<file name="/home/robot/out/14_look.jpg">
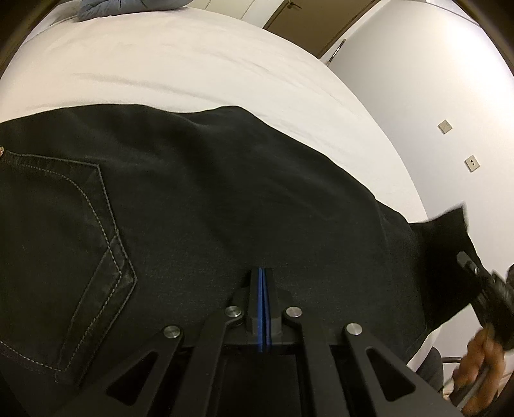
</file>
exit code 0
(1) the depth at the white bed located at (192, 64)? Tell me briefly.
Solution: 19.6 cm, roughly.
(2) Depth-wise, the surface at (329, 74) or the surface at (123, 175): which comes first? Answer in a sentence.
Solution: The closer one is the surface at (123, 175).
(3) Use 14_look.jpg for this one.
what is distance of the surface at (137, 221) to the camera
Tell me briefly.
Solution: Around 9.6 cm.
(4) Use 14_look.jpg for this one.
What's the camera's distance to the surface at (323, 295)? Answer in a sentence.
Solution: The camera is 13.0 cm from the surface at (323, 295).
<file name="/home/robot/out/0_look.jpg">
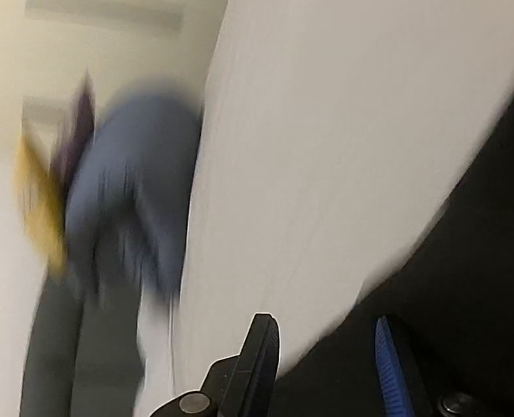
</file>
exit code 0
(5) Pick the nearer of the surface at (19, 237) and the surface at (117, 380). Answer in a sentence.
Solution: The surface at (117, 380) is closest.
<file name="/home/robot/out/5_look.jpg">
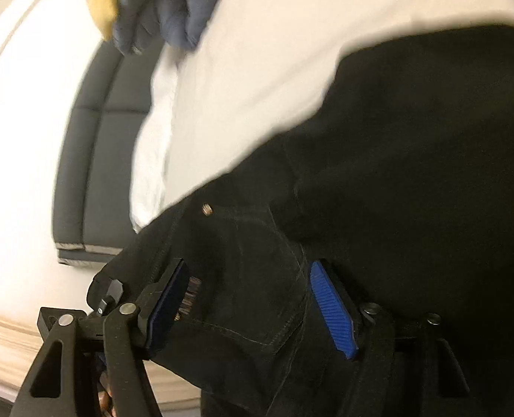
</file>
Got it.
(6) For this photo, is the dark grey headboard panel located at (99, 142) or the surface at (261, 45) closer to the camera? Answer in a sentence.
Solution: It looks like the surface at (261, 45) is nearer.
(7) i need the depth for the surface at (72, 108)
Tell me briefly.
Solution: About 113.2 cm.
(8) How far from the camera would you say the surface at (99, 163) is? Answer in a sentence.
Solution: It's 124.9 cm away.
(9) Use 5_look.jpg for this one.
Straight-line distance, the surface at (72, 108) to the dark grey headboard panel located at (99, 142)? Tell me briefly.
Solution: Approximately 38.7 cm.
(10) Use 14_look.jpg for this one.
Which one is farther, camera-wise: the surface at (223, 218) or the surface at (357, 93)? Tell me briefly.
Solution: Looks like the surface at (357, 93).
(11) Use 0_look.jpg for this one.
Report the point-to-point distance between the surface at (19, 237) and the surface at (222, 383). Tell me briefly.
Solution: roughly 238.8 cm
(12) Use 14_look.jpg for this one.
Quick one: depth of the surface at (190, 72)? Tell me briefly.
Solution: 18.5 cm or so.
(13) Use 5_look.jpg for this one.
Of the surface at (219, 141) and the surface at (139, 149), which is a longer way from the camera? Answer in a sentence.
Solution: The more distant is the surface at (139, 149).
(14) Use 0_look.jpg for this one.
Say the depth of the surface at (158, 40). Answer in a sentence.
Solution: I'd estimate 184.0 cm.
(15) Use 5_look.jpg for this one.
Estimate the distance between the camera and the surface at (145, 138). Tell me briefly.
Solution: 105.9 cm.
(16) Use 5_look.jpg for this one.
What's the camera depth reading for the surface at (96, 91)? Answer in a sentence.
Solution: I'd estimate 120.8 cm.
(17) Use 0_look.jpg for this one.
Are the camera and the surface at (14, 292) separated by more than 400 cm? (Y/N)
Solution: N
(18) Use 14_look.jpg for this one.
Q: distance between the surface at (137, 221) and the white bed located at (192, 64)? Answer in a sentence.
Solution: It's about 23.5 cm.
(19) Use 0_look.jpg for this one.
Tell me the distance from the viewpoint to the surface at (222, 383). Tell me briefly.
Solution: About 9.7 cm.
